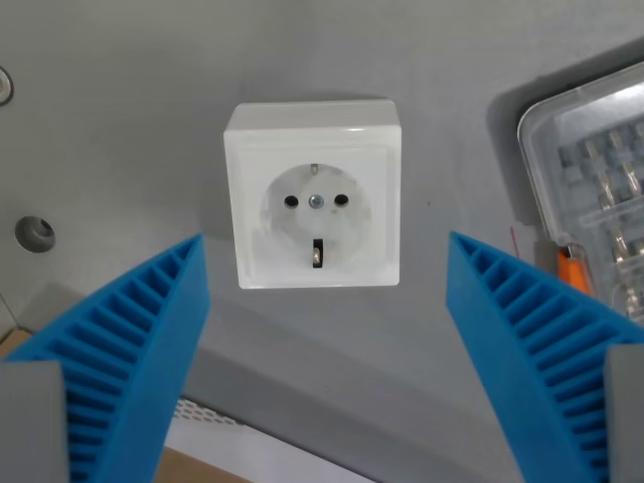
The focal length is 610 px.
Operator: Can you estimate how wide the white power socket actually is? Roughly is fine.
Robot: About 0.06 metres
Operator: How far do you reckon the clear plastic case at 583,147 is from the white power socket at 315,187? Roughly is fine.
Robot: About 0.11 metres
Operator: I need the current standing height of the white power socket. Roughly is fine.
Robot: About 0.05 metres
